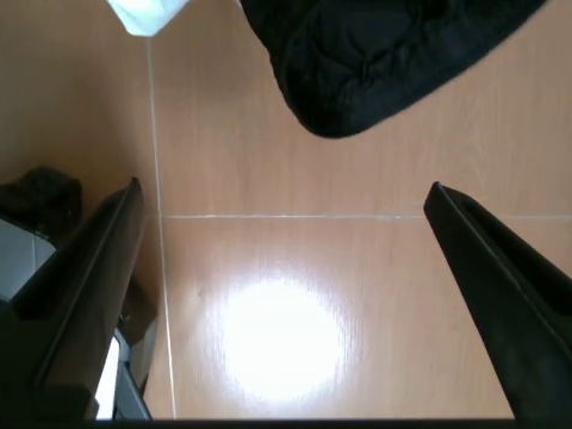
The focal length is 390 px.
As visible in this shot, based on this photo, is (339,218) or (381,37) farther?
(339,218)

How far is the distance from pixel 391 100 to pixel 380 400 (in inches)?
25.20

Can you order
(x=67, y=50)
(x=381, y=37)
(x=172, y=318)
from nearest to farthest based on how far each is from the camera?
1. (x=381, y=37)
2. (x=67, y=50)
3. (x=172, y=318)

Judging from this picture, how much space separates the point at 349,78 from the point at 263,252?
42.0 cm

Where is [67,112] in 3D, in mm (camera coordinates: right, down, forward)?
(-369, -173, 631)

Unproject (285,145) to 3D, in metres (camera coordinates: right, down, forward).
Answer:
(-0.001, -0.113, 0.647)

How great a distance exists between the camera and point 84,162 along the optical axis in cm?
65.1

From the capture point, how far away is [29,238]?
434 mm

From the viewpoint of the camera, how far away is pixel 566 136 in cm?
64.7

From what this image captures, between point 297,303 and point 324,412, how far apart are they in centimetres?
24.1

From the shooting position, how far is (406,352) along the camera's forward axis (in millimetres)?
739

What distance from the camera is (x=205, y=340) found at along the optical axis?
0.730 m

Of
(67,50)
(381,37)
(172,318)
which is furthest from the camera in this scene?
(172,318)

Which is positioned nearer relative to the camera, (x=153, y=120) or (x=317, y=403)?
(x=153, y=120)

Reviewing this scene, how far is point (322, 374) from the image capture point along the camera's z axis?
0.749 metres

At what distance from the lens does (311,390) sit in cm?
75.6

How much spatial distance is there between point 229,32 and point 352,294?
48.9 cm

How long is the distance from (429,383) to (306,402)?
0.236m

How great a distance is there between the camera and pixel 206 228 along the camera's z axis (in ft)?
2.227

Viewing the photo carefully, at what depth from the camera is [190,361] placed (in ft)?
2.427

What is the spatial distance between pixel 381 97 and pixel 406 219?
0.395 m

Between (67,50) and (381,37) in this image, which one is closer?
(381,37)

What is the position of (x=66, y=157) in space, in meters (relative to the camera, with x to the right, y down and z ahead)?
(-0.381, -0.099, 0.649)
